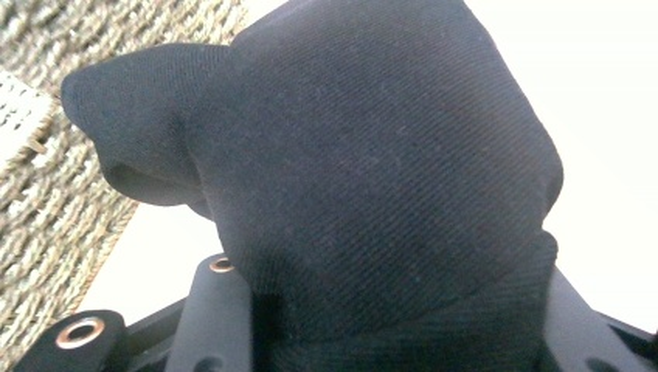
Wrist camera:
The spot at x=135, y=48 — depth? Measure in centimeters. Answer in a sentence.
The spot at x=135, y=48 sits 16 cm from the camera.
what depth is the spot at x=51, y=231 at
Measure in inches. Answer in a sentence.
In camera coordinates, the spot at x=51, y=231 has a depth of 6 in.
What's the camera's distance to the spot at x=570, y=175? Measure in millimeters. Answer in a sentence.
Looking through the camera, the spot at x=570, y=175 is about 184 mm away.
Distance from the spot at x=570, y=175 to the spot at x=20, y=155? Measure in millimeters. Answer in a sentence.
The real-world distance between the spot at x=20, y=155 and the spot at x=570, y=175 is approximately 257 mm.
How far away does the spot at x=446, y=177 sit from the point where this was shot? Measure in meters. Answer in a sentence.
From the lens, the spot at x=446, y=177 is about 0.06 m away.
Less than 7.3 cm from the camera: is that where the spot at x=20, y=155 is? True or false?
false
